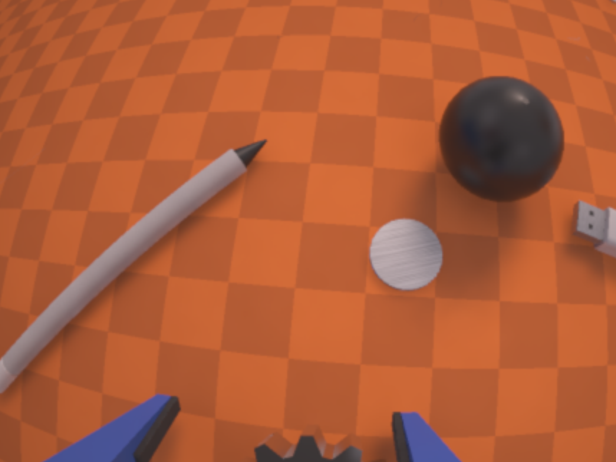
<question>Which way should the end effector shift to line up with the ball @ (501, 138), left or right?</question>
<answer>right</answer>
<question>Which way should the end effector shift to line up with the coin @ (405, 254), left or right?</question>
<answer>right</answer>
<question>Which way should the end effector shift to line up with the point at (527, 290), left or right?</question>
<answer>right</answer>
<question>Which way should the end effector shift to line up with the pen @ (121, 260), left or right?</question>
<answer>left</answer>
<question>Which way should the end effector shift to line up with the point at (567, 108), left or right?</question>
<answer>right</answer>
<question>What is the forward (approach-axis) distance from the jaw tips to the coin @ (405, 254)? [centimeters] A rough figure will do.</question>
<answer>3 cm</answer>
